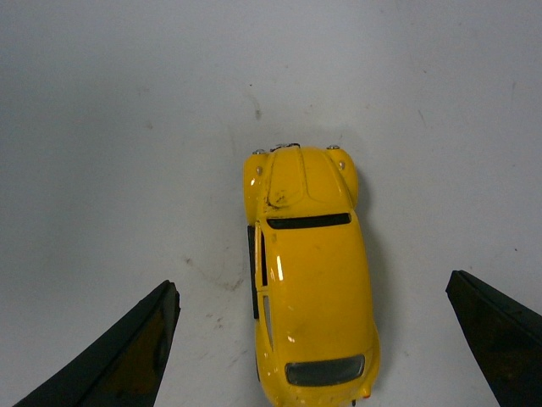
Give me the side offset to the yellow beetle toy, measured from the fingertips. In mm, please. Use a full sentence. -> The side offset from the fingertips to the yellow beetle toy works out to 5 mm to the right.
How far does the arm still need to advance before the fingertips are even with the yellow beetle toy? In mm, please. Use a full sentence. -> The fingertips would come level with the yellow beetle toy after a forward move of 8 mm.
